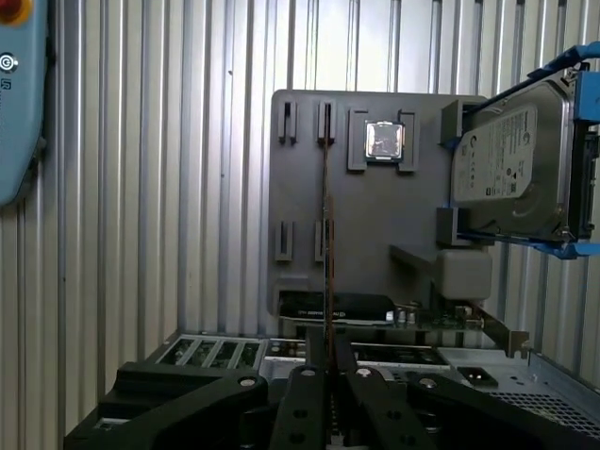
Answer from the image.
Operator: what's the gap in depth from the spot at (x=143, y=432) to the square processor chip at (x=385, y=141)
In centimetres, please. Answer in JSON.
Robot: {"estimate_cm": 25.7}
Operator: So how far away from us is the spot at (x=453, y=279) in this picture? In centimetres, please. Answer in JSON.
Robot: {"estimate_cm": 21.8}
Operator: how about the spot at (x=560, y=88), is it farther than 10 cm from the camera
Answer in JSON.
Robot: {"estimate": true}
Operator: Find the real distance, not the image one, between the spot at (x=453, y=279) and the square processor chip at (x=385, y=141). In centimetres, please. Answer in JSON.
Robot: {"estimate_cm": 16.2}
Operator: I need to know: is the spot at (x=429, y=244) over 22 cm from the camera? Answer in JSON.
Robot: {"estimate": true}
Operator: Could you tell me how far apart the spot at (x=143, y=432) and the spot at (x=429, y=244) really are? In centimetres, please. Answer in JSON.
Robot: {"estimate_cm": 31.6}
